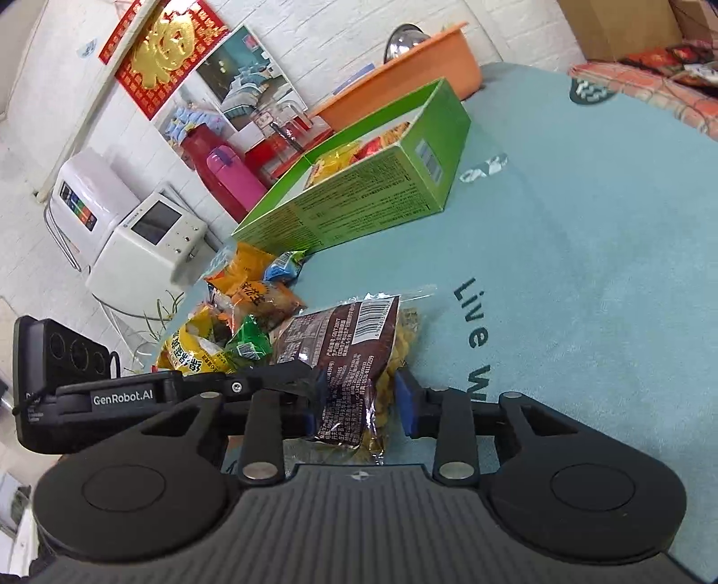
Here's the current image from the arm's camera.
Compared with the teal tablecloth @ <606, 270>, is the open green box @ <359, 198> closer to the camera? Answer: No
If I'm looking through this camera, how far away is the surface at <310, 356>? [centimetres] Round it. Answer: 16 centimetres
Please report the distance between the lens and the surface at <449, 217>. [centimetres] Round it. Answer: 24 centimetres
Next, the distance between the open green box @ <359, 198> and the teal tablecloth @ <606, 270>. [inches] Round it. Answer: 8 inches
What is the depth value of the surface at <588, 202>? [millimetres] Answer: 160 millimetres
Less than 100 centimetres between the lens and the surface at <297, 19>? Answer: Yes
